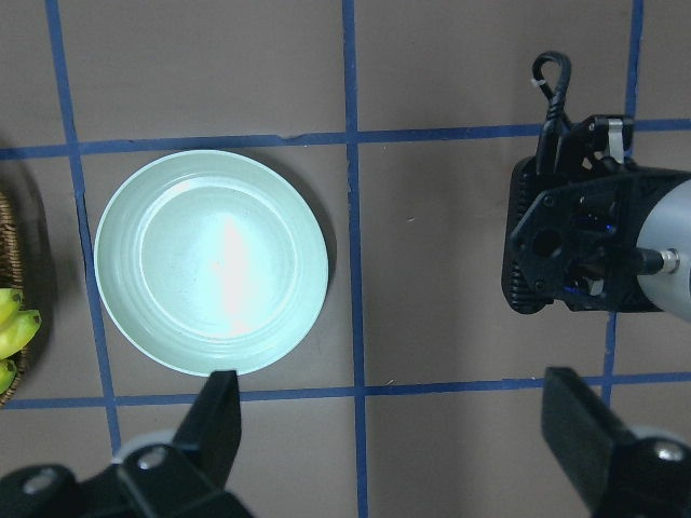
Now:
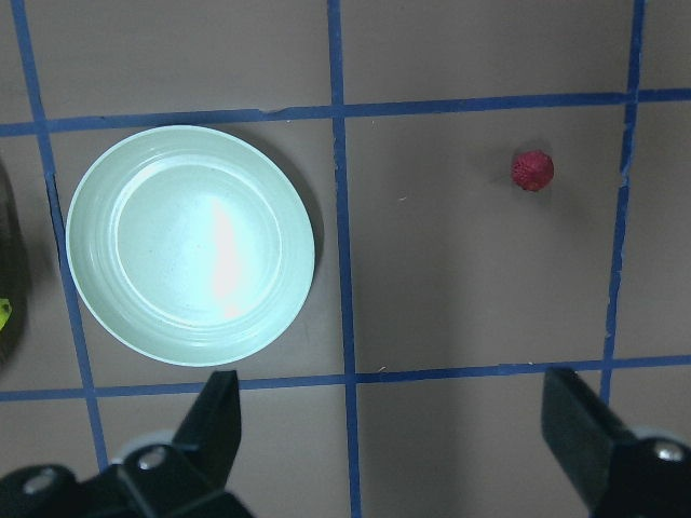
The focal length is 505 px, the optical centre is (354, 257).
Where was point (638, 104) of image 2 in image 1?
[634, 133]
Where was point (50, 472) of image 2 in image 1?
on the gripper
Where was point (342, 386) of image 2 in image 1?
[352, 398]
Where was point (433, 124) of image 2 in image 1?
[441, 150]
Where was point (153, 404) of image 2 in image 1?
[170, 413]
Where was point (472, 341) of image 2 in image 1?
[477, 356]
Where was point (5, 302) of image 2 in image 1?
[36, 313]
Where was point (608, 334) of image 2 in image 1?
[608, 350]
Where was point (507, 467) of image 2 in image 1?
[510, 480]
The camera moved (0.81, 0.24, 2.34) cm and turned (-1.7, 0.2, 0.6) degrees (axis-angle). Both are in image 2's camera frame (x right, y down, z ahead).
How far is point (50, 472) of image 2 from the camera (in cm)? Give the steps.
In image 1: it moves with the camera, so can't triangulate
Depth: about 9.5 cm
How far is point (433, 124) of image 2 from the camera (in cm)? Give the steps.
In image 1: (441, 150)
Lens distortion: small
Without the rotation = (441, 150) rotated by (1.7, -0.2, -0.6) degrees = (439, 133)
Shift in y = 133 - 124 = 9 px, too small to triangulate
Depth: about 41.4 cm
